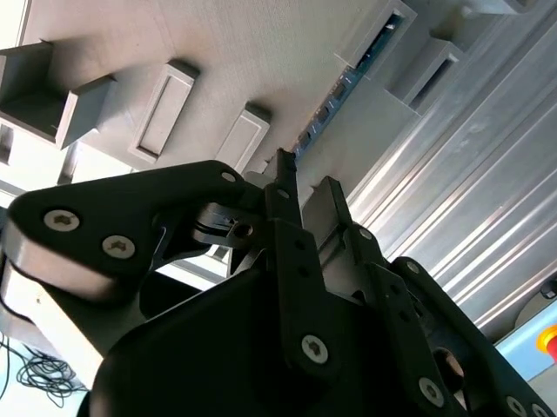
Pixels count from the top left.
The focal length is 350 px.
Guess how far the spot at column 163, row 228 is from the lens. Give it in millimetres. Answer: 93
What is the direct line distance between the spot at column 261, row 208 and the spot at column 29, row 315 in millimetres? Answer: 68
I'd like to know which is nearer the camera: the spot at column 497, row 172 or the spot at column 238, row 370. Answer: spot at column 238, row 370
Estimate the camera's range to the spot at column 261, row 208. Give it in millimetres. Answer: 116
